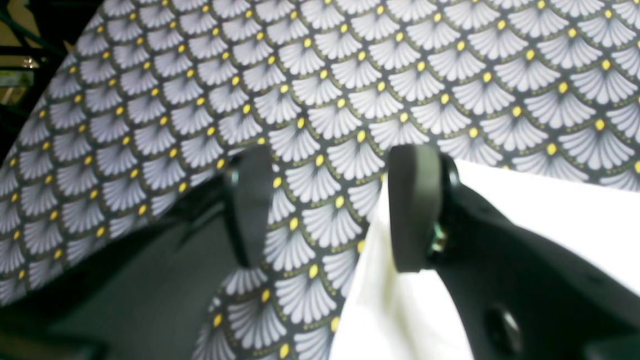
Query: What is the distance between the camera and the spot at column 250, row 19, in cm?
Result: Estimated at 23.0 centimeters.
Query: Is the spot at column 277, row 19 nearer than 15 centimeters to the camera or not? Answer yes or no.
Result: No
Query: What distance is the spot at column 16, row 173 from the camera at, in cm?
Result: Maybe 21.9 centimeters.
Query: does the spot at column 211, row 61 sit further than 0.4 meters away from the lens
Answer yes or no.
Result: No
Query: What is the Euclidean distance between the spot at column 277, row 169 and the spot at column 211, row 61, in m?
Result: ~0.105 meters
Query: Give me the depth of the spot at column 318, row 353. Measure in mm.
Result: Approximately 140 millimeters.
